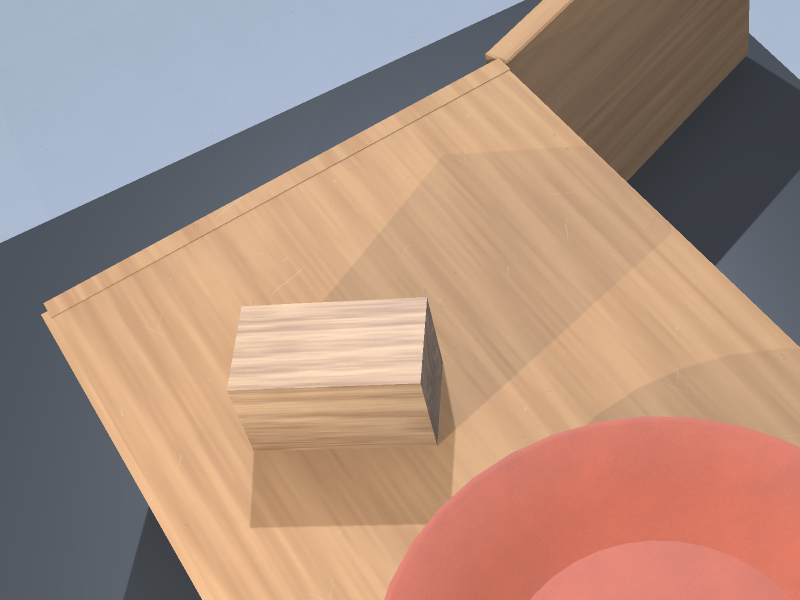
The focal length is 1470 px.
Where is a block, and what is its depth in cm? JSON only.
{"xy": [337, 375], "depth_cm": 57.0}
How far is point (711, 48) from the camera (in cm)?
89.9
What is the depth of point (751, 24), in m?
2.174
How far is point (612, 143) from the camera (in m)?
0.855
